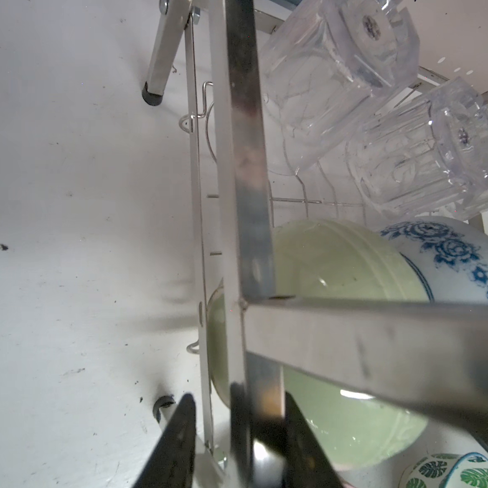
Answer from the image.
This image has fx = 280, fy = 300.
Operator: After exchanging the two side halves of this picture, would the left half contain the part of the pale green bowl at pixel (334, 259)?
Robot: yes
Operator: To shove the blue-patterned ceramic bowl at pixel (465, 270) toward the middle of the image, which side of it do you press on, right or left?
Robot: right
